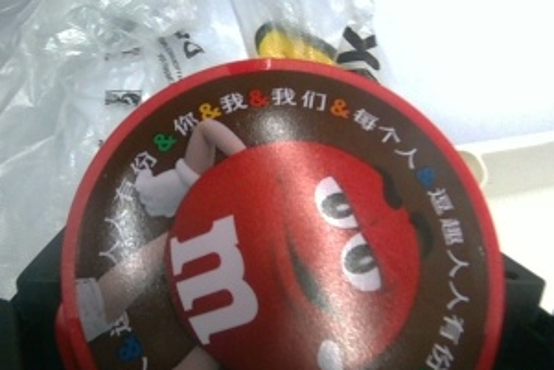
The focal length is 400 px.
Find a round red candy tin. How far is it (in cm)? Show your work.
Location: (282, 269)
Endpoints: (66, 240), (496, 245)
Apparent size = √((496 − 66)² + (245 − 240)²) = 430 px
Real size ≈ 5.7 cm
Distance from the camera = focal length × real size / apparent size = 400 × 5.7 / 430 = 5.3 cm
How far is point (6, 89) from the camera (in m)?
0.18
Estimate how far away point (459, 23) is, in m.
0.27
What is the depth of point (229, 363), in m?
0.05
